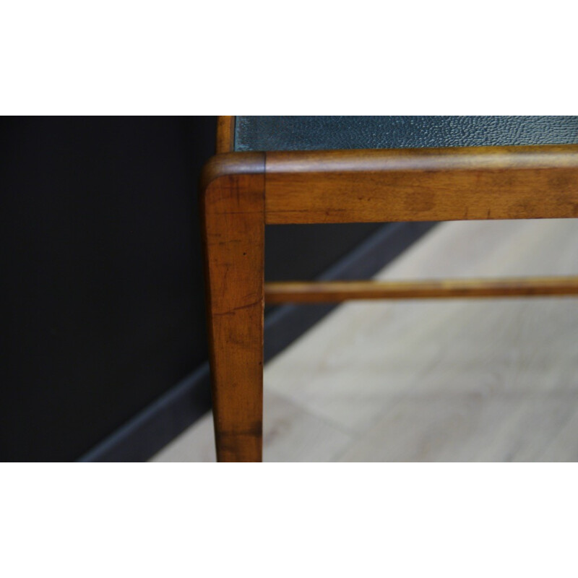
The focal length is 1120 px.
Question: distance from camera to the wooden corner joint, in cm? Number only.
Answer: 88.4

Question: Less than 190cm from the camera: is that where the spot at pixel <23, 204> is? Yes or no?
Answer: yes

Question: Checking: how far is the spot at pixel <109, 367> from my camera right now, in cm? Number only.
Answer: 126.5

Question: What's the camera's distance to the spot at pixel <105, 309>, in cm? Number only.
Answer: 121.8

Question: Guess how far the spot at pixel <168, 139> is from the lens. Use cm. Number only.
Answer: 117.1

